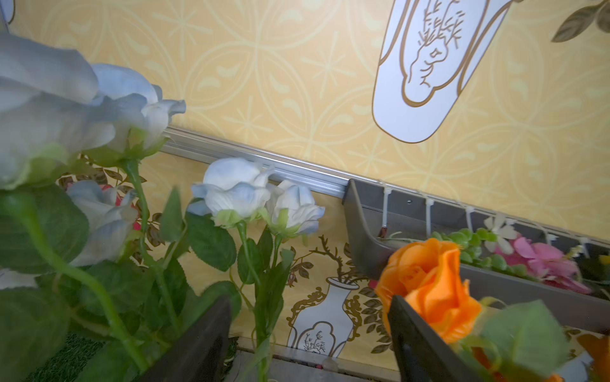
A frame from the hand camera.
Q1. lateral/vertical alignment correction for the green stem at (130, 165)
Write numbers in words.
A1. Left by twelve centimetres, up by four centimetres.

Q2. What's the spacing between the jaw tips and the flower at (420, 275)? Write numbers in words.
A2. Nine centimetres.

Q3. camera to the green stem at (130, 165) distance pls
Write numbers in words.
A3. Fourteen centimetres.

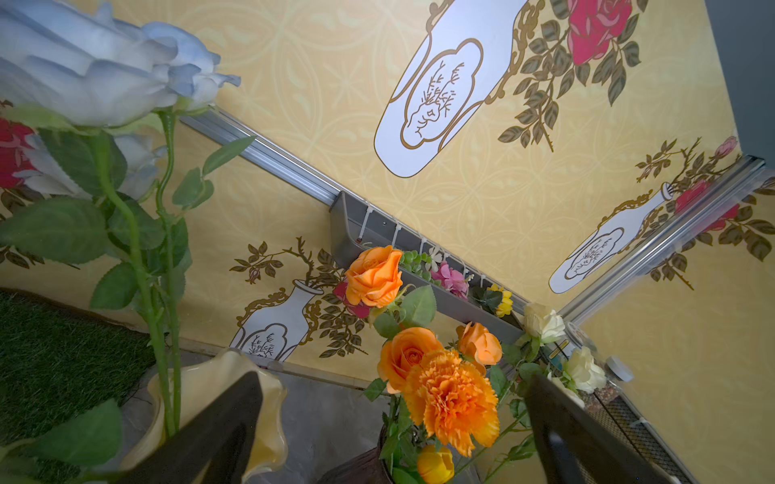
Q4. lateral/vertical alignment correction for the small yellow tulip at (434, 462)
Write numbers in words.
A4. Right by five centimetres, down by twenty-four centimetres.

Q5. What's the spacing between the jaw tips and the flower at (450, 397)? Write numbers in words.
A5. Fifteen centimetres.

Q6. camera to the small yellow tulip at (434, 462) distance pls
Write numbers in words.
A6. Twenty-eight centimetres.

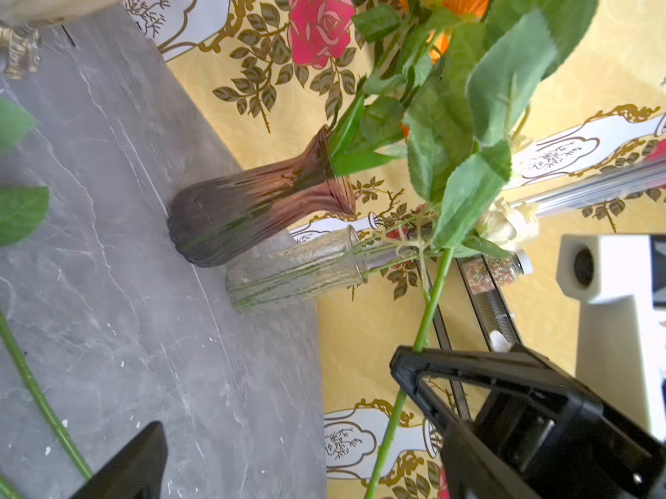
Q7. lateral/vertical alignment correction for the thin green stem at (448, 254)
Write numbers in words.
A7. Right by eight centimetres, up by one centimetre.

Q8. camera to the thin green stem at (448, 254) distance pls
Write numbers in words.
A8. Eighteen centimetres.

